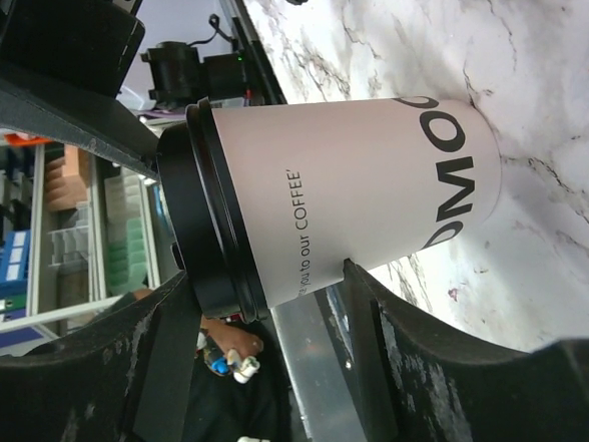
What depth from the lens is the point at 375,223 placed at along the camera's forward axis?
0.14 metres

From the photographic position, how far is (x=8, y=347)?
2189 mm

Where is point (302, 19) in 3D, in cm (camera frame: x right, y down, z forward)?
(0.6, -17.2, 33.6)

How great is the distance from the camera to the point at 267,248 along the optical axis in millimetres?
124

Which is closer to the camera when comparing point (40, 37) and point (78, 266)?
point (40, 37)

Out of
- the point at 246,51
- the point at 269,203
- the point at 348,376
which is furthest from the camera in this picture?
the point at 246,51

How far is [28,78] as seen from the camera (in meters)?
0.14

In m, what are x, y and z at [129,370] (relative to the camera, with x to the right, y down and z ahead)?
(-0.033, 0.030, 0.078)

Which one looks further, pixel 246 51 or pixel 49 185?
pixel 49 185

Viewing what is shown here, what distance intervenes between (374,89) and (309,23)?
0.12 m

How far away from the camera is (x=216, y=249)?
4.78 inches

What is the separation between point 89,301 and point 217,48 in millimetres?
1882

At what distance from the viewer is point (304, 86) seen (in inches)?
14.58

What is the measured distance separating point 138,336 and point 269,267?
0.05 meters

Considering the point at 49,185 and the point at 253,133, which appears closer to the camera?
the point at 253,133

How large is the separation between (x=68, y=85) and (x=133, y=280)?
91.05 inches

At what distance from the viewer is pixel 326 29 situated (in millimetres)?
293

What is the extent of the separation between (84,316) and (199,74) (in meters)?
2.01

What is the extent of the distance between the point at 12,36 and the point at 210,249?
117mm

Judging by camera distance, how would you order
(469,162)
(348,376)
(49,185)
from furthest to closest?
1. (49,185)
2. (348,376)
3. (469,162)

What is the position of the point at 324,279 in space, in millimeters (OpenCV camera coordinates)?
(11, 21, 143)

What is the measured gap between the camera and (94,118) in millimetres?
147

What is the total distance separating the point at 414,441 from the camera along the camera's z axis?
2.76 inches
